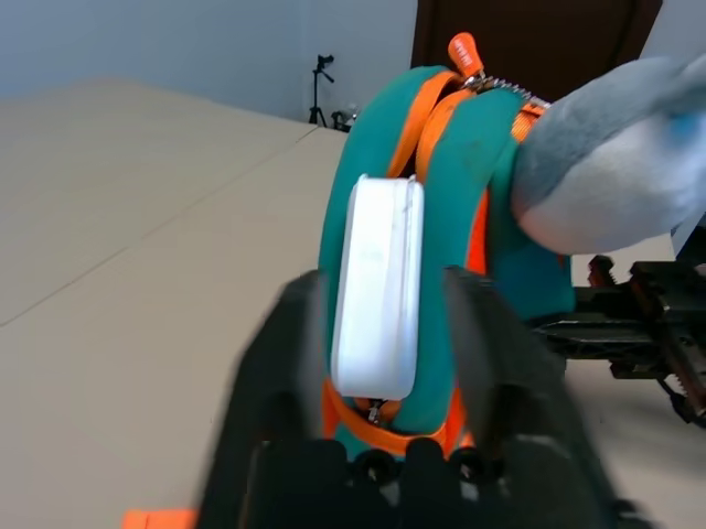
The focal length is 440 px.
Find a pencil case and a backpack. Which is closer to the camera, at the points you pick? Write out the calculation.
Pencil case: pixel (378, 288), depth ≈ 14.8 cm
Backpack: pixel (485, 219), depth ≈ 19.8 cm
Depths: 14.8 < 19.8
Closer to the camera: pencil case
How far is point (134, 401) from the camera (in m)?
0.332
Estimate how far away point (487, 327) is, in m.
0.091
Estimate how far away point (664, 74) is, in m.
0.147
